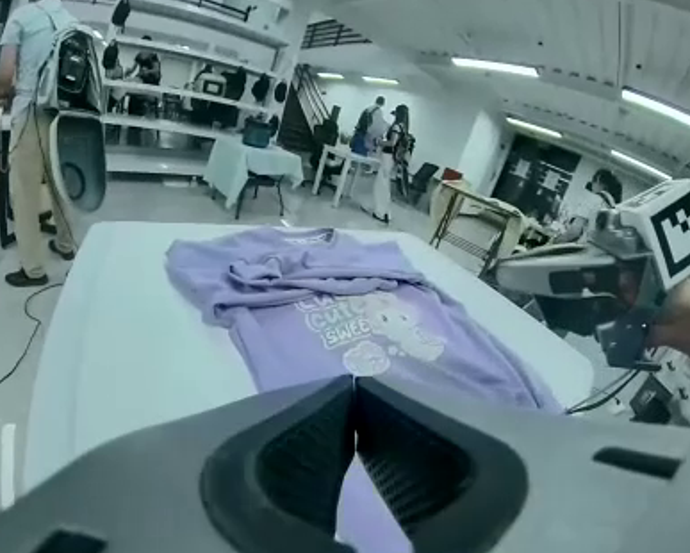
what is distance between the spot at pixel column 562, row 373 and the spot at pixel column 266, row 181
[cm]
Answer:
257.5 cm
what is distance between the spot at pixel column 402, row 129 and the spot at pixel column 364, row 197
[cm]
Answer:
146.3 cm
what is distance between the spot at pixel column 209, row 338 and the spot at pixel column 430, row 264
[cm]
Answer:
52.4 cm
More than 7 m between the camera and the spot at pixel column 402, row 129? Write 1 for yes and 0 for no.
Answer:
0
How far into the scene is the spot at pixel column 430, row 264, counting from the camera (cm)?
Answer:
64.6 cm from the camera.
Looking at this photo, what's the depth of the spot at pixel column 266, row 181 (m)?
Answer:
Somewhere near 2.426 m.
